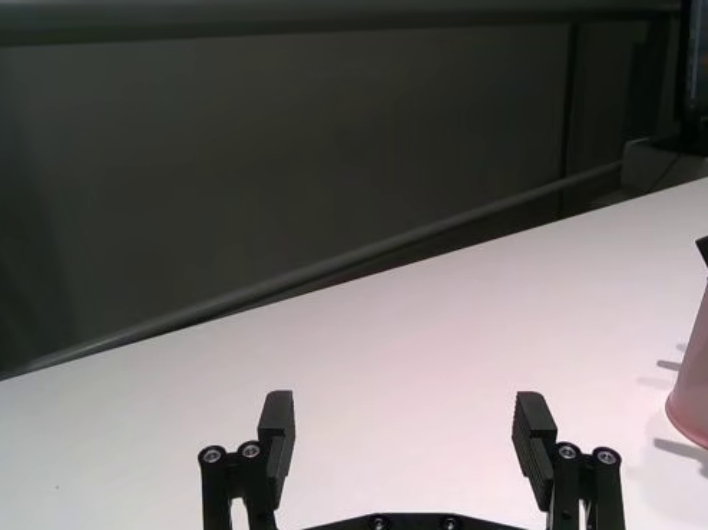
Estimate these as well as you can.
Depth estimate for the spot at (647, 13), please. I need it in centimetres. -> 118.8 cm
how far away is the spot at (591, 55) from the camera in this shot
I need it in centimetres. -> 143.3 cm
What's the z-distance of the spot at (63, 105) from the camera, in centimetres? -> 72.6 cm
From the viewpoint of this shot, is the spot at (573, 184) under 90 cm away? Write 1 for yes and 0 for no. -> 0
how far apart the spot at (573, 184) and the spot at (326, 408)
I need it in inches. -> 40.7 in
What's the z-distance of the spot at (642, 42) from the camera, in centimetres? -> 125.7 cm
